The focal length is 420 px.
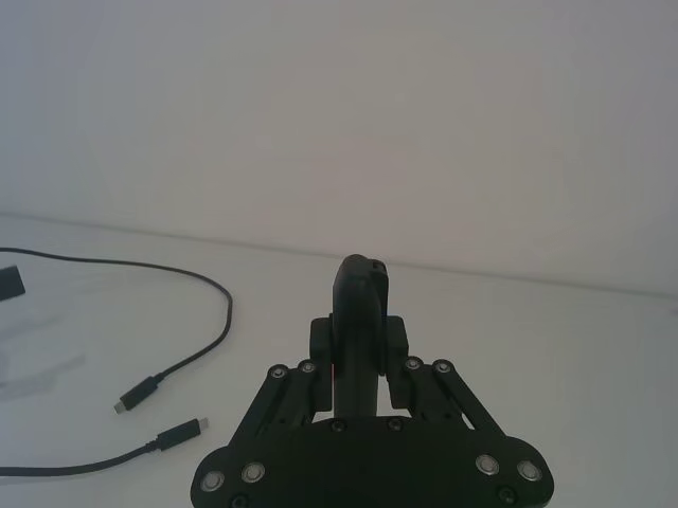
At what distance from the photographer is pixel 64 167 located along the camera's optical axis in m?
0.646

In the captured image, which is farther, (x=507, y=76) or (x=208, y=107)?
(x=208, y=107)

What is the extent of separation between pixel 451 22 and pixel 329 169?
0.711 ft

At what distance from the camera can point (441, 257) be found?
0.558m

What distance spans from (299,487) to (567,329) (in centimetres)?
37.2

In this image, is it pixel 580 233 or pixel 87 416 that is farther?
pixel 580 233

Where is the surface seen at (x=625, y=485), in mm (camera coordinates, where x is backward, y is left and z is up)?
(-260, -179, -146)

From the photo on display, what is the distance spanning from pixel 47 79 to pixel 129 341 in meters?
0.444

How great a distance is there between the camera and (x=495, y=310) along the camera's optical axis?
16.40 inches

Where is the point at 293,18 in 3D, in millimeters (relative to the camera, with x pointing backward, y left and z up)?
(-470, 54, 268)

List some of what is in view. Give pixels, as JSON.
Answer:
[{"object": "cable", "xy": [230, 307]}]

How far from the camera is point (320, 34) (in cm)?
47.0

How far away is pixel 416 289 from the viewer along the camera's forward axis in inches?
18.08

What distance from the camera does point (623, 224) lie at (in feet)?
1.585

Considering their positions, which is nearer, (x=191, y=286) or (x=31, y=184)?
(x=191, y=286)

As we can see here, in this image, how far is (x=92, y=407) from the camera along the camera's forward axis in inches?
12.33

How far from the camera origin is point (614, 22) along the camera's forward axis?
0.410m

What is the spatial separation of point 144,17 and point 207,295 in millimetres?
362
